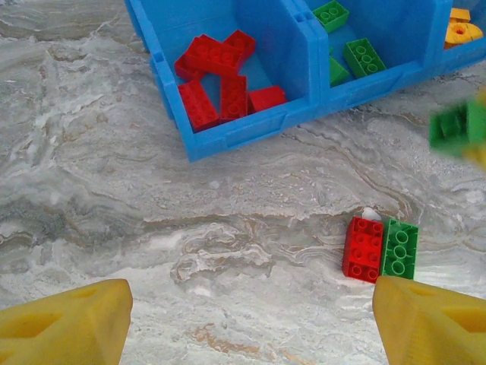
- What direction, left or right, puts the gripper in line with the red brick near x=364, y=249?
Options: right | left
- right
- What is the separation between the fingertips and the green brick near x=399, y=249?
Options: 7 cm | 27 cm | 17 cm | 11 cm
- 27 cm
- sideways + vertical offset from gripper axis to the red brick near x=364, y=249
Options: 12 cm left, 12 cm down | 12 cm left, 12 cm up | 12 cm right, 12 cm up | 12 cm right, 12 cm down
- 12 cm right, 12 cm down
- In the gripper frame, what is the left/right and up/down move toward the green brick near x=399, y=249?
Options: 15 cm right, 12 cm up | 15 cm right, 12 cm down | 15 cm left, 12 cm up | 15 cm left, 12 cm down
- 15 cm right, 12 cm down
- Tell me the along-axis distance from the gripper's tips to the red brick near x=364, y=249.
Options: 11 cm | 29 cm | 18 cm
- 18 cm
